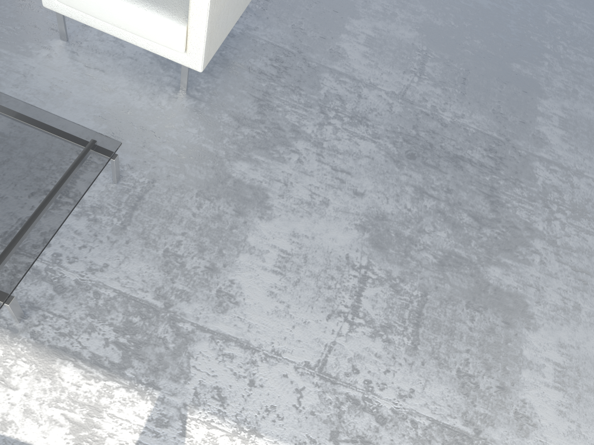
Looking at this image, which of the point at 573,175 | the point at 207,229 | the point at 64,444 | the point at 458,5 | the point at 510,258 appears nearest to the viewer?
the point at 64,444

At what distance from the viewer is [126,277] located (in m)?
1.85

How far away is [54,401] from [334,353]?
0.93m

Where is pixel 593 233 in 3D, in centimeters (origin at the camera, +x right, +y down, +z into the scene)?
(146, 6, 252)

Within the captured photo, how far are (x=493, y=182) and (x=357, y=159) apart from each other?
2.34 ft

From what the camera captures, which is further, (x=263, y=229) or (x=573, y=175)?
(x=573, y=175)

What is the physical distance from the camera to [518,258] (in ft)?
7.63

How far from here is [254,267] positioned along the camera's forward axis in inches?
78.3

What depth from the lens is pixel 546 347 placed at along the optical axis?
6.93 feet

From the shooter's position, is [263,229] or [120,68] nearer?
[263,229]

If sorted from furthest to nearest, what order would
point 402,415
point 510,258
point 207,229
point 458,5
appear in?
point 458,5 → point 510,258 → point 207,229 → point 402,415

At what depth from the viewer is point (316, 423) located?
1.73 m

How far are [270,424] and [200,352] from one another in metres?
0.34

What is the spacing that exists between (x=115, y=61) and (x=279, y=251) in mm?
1199

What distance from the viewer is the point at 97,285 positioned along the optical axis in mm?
1806

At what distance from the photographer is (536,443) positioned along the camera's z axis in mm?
1883

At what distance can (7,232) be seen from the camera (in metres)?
1.63

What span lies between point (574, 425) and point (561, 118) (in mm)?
1759

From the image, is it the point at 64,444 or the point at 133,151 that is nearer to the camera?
the point at 64,444

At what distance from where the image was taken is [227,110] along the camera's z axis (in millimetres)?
2378

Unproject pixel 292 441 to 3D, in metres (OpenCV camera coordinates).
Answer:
(-0.02, 0.72, 1.69)

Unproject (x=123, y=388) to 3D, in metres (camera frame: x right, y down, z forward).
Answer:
(-0.56, 0.53, 1.65)

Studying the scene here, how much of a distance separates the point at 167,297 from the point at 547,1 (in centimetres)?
341
